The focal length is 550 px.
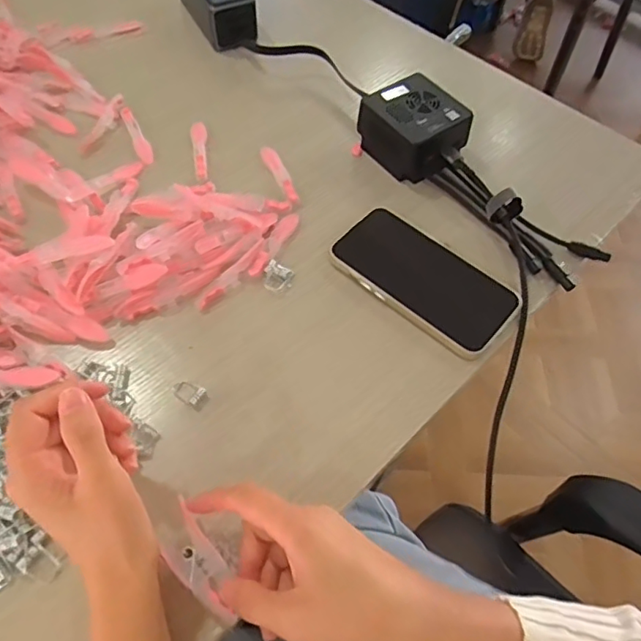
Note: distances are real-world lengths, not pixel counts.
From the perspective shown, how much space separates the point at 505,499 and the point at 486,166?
28.43 inches

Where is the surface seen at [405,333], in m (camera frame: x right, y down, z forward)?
(0.064, 0.010, 0.416)

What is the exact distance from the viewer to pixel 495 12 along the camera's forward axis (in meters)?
1.871

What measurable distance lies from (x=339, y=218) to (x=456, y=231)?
10.1 centimetres

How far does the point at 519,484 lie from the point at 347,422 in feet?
2.746

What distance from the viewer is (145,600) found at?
0.906ft

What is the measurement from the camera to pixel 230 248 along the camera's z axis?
442mm

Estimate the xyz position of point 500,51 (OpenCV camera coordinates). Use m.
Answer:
(0.647, -0.969, 1.976)

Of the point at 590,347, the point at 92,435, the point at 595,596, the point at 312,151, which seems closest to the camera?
the point at 92,435

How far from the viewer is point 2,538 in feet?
1.062

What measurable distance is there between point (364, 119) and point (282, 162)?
0.083 meters

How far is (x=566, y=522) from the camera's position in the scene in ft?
1.785

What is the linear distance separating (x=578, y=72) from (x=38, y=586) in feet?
6.845

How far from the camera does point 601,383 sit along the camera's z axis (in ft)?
4.012

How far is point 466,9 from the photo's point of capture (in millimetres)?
1743

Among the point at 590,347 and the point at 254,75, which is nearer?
the point at 254,75

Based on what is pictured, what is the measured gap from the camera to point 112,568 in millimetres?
273

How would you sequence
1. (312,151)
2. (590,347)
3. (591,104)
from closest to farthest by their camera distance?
1. (312,151)
2. (590,347)
3. (591,104)

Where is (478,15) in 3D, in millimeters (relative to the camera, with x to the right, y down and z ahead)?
(514, -996, 1788)

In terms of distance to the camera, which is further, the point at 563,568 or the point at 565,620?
the point at 563,568

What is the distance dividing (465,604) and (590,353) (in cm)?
112.2

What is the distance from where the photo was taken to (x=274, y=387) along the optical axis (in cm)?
39.2

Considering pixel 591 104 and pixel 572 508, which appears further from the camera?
pixel 591 104
